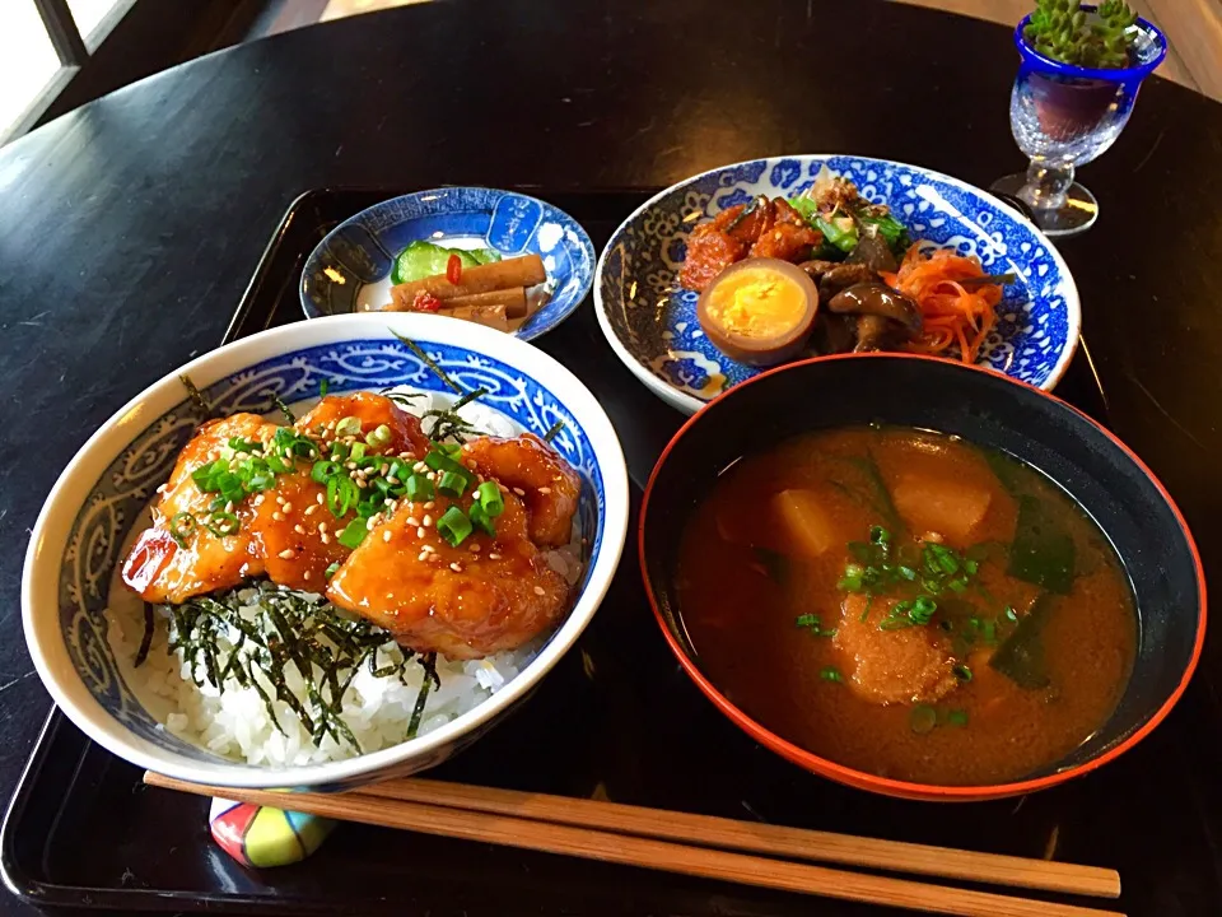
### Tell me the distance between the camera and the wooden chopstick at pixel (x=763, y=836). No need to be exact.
Approximately 11 in.

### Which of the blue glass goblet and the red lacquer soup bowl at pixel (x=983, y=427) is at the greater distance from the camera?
That would be the blue glass goblet.

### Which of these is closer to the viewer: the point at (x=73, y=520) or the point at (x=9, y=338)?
The point at (x=73, y=520) is the nearer one.

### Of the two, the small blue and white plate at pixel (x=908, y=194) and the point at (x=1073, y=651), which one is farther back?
The small blue and white plate at pixel (x=908, y=194) is the more distant one.

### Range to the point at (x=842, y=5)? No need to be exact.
22 in or so.

